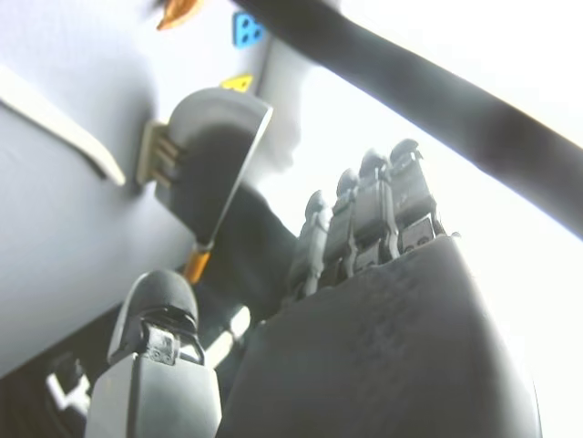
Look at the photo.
Has the spot at pixel (234,97) got more than 210mm of space between it and the camera?
Yep
What distance is the spot at pixel (174,248) from the camera at (millimeters)?
674
Along the viewing direction, how far away is the spot at pixel (30,237) (millimeters)?
361
Where along the depth axis is the spot at pixel (164,38), counting from the camera (millimeters)?
300
Looking at this photo, what's the depth of the spot at pixel (24,59) (millimeters)?
226
